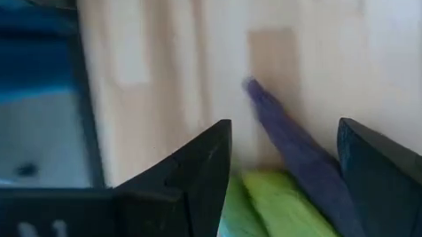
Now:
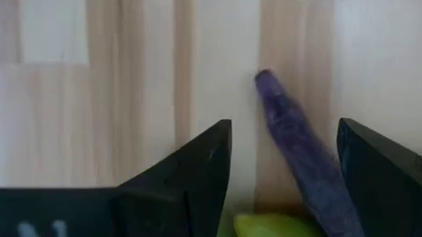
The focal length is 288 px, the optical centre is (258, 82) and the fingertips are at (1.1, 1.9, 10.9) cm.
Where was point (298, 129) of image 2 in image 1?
[280, 118]
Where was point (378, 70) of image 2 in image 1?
[331, 73]
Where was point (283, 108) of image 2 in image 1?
[267, 104]
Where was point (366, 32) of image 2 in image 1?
[319, 47]
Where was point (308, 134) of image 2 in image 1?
[288, 121]
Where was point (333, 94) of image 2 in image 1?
[302, 92]
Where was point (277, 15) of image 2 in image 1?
[257, 42]
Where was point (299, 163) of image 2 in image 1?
[281, 141]
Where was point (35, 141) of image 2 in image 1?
[126, 132]
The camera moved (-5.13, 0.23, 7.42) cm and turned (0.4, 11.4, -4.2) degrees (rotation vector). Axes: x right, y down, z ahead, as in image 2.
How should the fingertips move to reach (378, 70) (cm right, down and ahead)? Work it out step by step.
Match in image 1: (331, 73)
Lens distortion: small
Without the rotation = (331, 73) rotated by (-0.4, -11.4, 4.2) degrees = (273, 78)
Parallax in x = 273 − 378 = -105 px
Pixels from centre = 273 − 258 = 15 px
Depth = (focal length × move right − pixels from centre × move ahead) ÷ parallax = (288 × (-5.13) − 15 × 7.42) ÷ (-105) = (-1477.44 − 111.3) ÷ (-105) = -1588.74 ÷ (-105) = 15.1 cm
Right of the camera = (x − centre x) × depth ÷ focal length = (378 − 258) × 15.1 ÷ 288 = 6.3 cm
Down from the camera = (y − centre y) × depth ÷ focal length = (70 − 82) × 15.1 ÷ 288 = -0.6 cm
From the fingertips = (right, down, depth) − fingertips = (6.3, -0.6, 15.1) − (1.1, 1.9, 10.9) = (5.2, -2.5, 4.2) cm
Between the fingers? no
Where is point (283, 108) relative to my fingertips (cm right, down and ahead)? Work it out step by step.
Match in image 1: (267, 104)
Lens distortion: small
Without the rotation = (267, 104) rotated by (-0.4, -11.4, 4.2) degrees = (208, 105)
Parallax in x = 208 − 283 = -75 px
Pixels from centre = 208 − 258 = -50 px
Depth = (focal length × move right − pixels from centre × move ahead) ÷ parallax = (288 × (-5.13) − (-50) × 7.42) ÷ (-75) = (-1477.44 − (-371)) ÷ (-75) = -1106.44 ÷ (-75) = 14.8 cm
Right of the camera = (x − centre x) × depth ÷ focal length = (283 − 258) × 14.8 ÷ 288 = 1.3 cm
Down from the camera = (y − centre y) × depth ÷ focal length = (108 − 82) × 14.8 ÷ 288 = 1.3 cm
From the fingertips = (right, down, depth) − fingertips = (1.3, 1.3, 14.8) − (1.1, 1.9, 10.9) = (0.2, -0.6, 3.9) cm
Between the fingers? no
